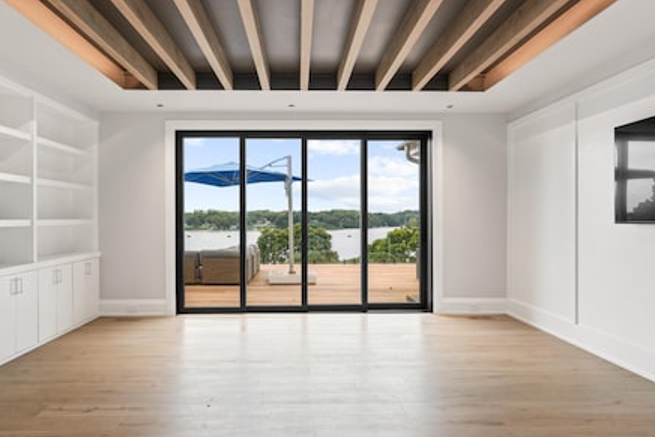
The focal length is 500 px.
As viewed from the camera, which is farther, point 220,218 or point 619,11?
point 220,218

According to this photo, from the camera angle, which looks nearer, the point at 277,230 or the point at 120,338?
the point at 120,338

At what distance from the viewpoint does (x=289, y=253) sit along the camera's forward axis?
20.6ft

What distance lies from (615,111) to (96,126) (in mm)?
5273

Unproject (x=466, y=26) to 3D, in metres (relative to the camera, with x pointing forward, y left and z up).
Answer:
(3.53, -0.97, 1.34)

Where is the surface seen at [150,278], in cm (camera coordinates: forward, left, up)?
(580, 210, -71)

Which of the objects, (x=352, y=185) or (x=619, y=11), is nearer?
(x=619, y=11)

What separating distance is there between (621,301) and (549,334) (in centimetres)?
111

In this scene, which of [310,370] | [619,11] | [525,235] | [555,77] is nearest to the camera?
[619,11]

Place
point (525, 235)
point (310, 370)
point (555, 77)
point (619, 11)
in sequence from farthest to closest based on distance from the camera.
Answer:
1. point (525, 235)
2. point (555, 77)
3. point (310, 370)
4. point (619, 11)

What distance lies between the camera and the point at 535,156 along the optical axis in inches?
215

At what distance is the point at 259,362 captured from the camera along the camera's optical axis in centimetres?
397

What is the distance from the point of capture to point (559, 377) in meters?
3.70

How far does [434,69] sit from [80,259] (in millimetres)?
4048

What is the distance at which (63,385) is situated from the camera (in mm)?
3405

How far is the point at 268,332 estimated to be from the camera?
5.00 m

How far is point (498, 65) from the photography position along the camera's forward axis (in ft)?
15.6

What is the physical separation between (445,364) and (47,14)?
390cm

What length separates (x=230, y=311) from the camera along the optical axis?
5993mm

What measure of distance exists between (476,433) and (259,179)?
13.5 ft

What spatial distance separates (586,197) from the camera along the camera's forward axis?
4524 millimetres

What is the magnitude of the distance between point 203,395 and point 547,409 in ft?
7.09

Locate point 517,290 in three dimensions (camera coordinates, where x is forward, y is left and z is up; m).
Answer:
(5.88, -2.21, -0.84)
